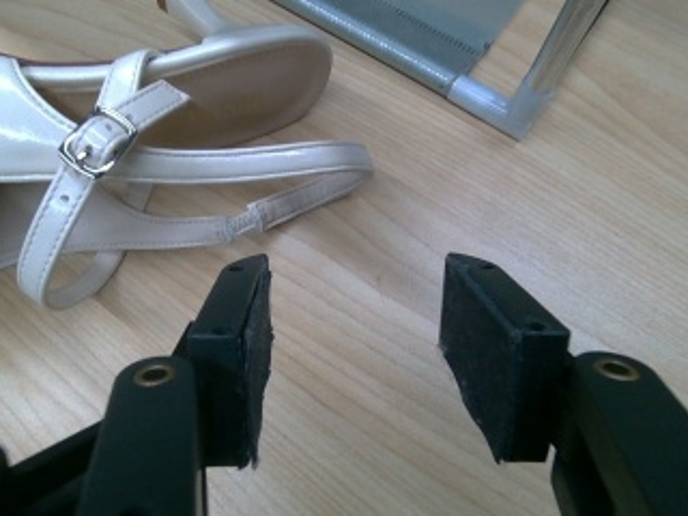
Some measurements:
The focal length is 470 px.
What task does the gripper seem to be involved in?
Picking up or tidying shoes
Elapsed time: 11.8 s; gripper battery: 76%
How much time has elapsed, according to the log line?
The elapsed time is 11.8 s.
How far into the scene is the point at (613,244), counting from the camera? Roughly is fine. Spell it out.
eighteen centimetres
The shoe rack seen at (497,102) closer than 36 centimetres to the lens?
yes
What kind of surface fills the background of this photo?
It is a light, wood-grained surface.
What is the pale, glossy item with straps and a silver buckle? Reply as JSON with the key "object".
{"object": "sandal"}
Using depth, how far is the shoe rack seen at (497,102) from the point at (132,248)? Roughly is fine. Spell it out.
fifteen centimetres
